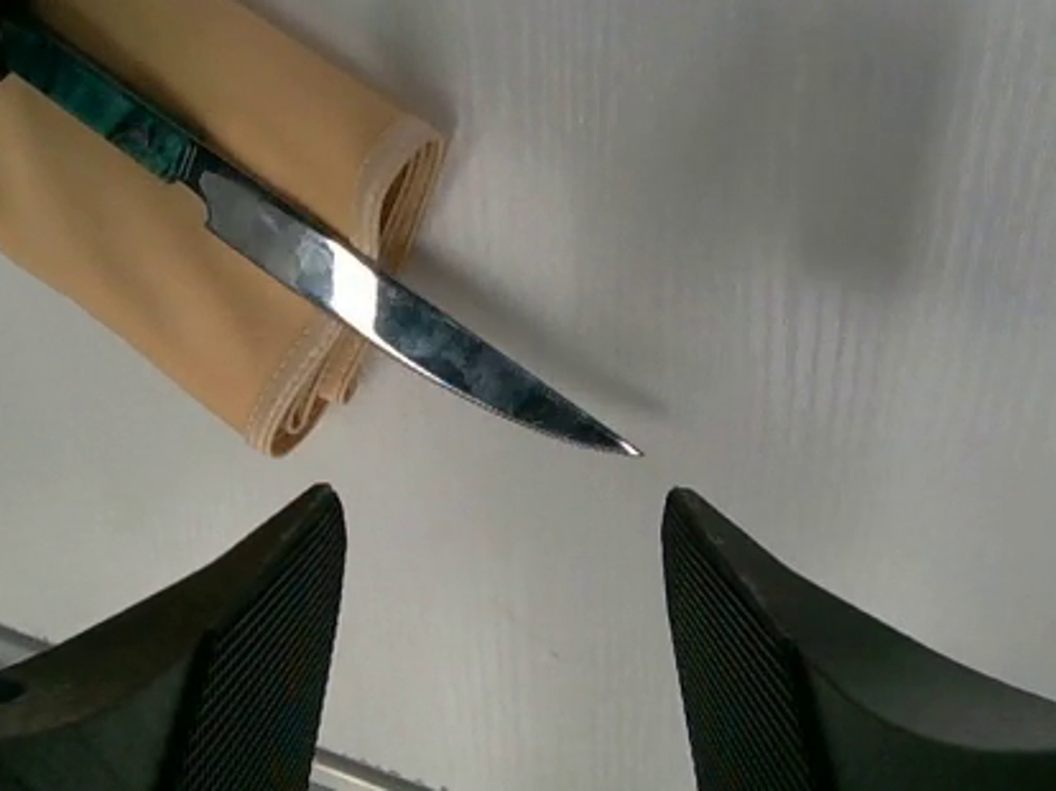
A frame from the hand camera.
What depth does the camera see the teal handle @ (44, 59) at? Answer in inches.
Its depth is about 8.8 inches.

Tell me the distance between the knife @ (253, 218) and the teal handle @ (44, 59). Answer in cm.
That's roughly 6.3 centimetres.

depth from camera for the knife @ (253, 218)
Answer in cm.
Roughly 21.6 centimetres.

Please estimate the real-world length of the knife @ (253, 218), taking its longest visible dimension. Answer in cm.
I'd guess 15.7 centimetres.

